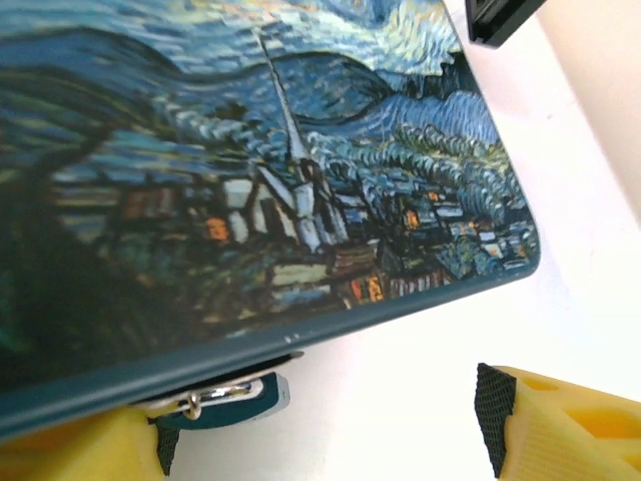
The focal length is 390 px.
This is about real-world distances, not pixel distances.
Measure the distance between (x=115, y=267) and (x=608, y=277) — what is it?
422mm

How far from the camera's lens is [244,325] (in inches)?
1.70

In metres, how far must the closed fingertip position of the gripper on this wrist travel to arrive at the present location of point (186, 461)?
0.043

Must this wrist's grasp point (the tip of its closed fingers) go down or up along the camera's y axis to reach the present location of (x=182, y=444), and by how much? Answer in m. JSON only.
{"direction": "down", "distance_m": 0.019}

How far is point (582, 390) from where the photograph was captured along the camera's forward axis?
7.6 cm

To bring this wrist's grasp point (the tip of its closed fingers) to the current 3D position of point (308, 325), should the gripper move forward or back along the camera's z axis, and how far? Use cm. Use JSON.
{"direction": "back", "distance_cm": 4.5}

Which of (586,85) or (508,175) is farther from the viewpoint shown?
(586,85)

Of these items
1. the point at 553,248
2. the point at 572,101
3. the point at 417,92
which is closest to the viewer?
the point at 417,92

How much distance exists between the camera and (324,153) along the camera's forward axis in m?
0.061

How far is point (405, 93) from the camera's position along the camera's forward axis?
83 mm

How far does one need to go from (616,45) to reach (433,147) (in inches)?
25.06

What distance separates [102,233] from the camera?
3.7cm

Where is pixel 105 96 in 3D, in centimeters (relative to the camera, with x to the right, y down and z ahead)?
(-2.4, -1.5, 4.3)

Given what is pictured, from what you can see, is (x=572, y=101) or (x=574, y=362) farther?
(x=572, y=101)

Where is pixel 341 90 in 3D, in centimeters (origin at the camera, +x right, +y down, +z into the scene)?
(0.3, -2.6, 7.0)

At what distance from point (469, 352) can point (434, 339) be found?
0.026 metres

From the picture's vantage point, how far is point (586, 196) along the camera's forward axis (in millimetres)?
395

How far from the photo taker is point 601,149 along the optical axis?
0.547m

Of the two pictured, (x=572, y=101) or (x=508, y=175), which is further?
(x=572, y=101)

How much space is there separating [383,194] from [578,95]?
64.4cm

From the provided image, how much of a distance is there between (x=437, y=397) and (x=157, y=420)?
120 millimetres

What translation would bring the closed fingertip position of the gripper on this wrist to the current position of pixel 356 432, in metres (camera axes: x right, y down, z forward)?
(0.010, 0.032, 0.041)

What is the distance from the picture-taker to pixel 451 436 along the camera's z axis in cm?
16.1

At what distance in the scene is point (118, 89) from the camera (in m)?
0.044

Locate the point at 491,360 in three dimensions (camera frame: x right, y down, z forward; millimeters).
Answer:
(85, 61, 197)

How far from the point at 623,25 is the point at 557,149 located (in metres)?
0.292

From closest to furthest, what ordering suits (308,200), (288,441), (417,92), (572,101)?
(308,200)
(417,92)
(288,441)
(572,101)
